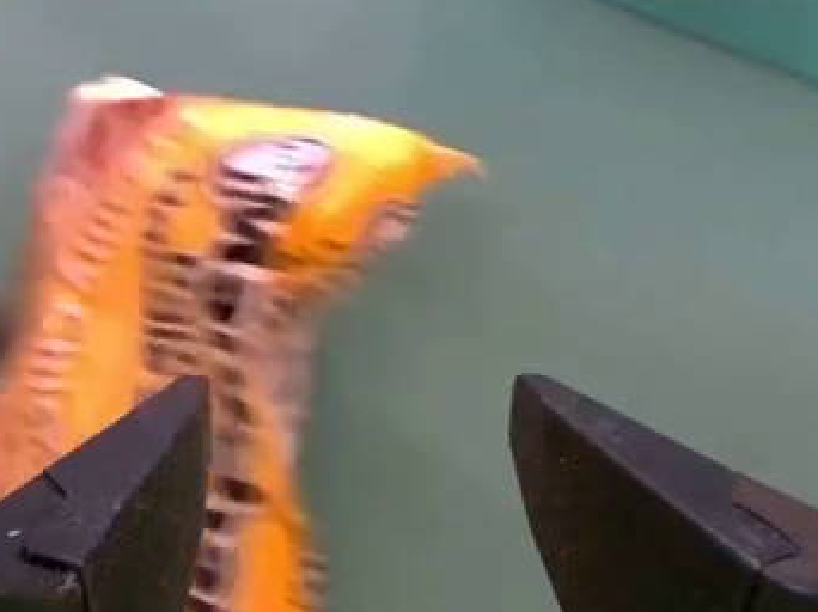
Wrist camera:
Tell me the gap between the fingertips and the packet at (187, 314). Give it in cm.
4.3

